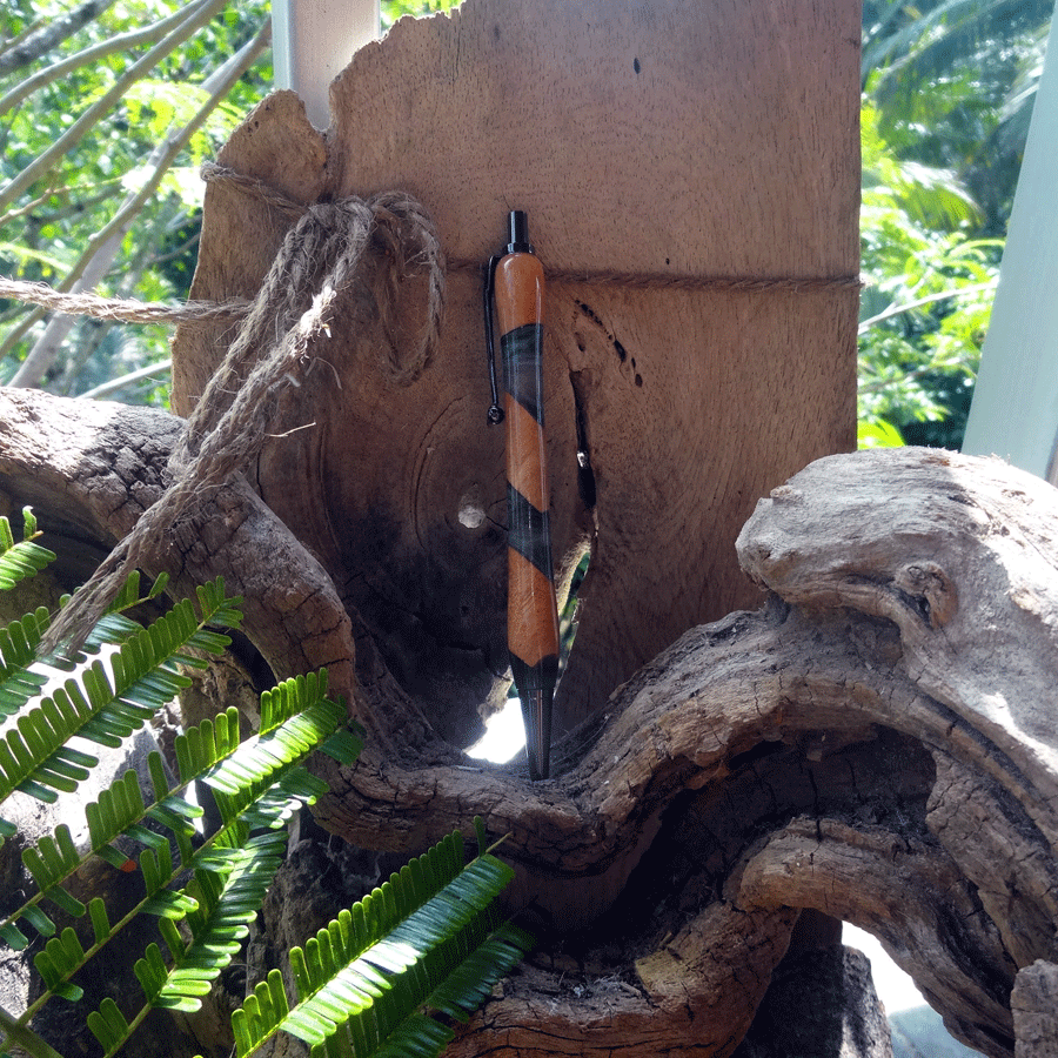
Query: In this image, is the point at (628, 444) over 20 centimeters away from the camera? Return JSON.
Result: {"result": true}
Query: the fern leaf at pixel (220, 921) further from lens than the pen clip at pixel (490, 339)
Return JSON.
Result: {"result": false}
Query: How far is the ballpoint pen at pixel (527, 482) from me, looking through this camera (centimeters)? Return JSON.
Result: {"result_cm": 34.7}
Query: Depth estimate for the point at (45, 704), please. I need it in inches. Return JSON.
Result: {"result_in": 11.0}
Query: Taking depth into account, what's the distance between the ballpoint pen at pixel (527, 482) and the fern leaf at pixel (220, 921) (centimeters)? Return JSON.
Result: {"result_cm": 12.7}
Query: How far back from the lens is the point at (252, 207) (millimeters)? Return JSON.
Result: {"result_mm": 347}
